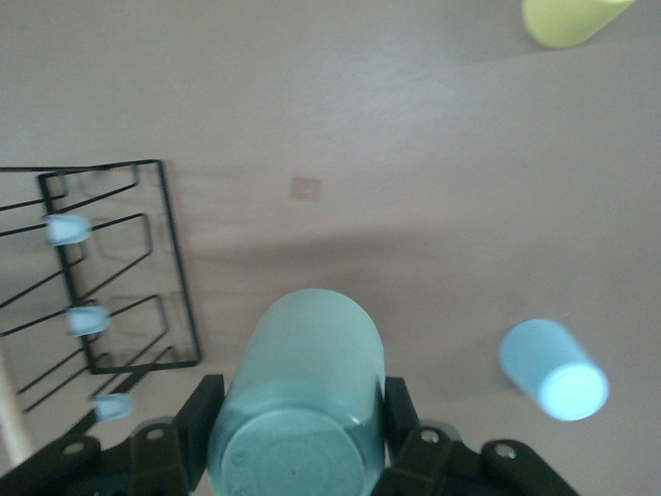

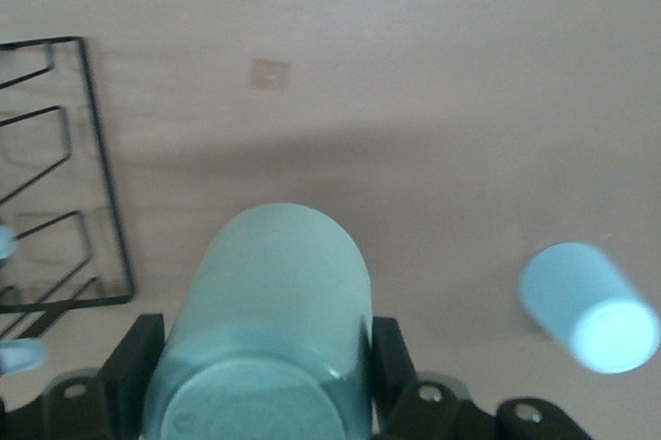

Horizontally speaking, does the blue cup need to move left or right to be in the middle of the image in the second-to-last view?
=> left
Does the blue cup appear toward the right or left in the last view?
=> right
